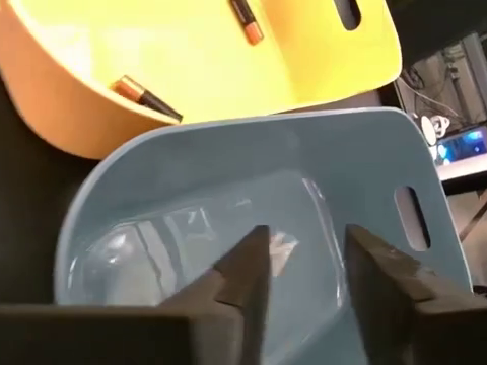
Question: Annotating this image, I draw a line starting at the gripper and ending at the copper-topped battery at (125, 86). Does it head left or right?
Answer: Left.

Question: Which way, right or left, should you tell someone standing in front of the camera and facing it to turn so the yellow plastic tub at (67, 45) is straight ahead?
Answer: Right.

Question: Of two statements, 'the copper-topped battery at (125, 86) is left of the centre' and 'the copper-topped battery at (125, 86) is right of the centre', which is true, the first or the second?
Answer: The first.

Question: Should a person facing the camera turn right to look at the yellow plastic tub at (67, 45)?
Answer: Yes.

